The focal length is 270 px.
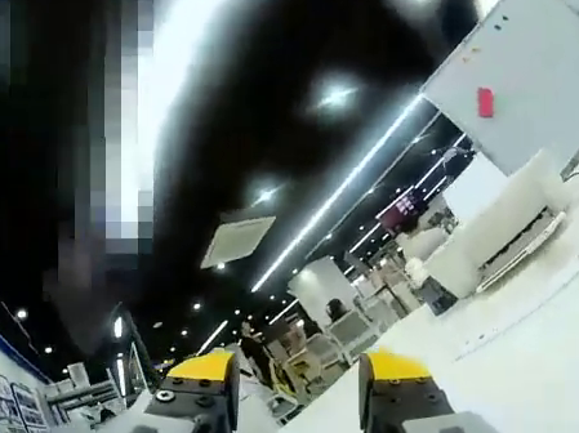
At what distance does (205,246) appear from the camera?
330.5 centimetres

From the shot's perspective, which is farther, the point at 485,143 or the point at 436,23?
the point at 436,23

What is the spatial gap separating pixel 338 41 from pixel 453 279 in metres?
2.582

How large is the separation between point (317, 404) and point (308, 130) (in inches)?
111.57

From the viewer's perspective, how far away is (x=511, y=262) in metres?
0.418

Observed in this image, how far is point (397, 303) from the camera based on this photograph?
3309 millimetres

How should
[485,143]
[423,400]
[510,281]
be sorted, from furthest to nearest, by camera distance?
[485,143]
[510,281]
[423,400]

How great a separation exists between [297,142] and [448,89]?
2328mm

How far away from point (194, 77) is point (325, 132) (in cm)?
175.8

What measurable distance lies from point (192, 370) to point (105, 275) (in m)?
0.804

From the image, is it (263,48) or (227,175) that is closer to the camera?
(263,48)

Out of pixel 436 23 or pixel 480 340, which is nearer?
pixel 480 340

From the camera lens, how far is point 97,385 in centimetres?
276.1

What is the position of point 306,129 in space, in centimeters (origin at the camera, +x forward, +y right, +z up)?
(297.1, 18.5, 98.9)

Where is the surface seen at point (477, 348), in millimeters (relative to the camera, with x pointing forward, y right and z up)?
(290, 274, -188)

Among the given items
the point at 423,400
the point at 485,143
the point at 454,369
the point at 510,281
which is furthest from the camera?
the point at 485,143

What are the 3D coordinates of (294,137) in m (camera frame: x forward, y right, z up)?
(2.973, 0.054, 0.894)

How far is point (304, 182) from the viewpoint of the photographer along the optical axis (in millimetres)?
3659

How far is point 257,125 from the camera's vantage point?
101.46 inches

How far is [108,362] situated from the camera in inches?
125.05

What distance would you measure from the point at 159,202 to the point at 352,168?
9.137ft

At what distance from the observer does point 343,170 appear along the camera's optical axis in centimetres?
394.9

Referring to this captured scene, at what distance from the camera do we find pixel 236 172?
2.867 m
